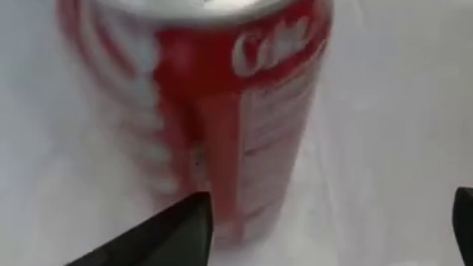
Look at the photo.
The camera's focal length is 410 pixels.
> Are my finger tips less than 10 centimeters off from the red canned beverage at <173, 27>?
Yes.
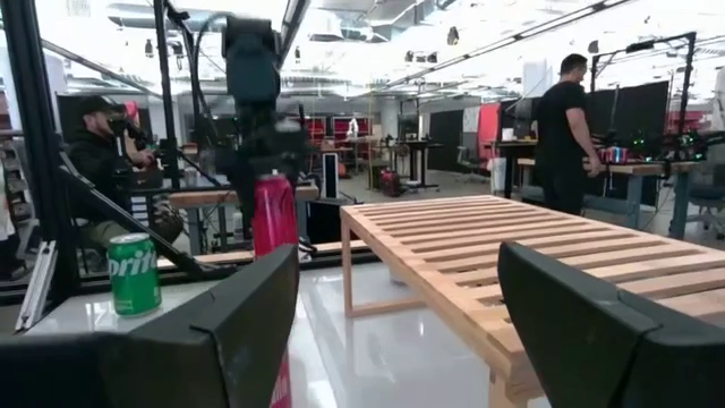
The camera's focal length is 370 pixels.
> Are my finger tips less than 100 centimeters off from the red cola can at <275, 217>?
Yes.
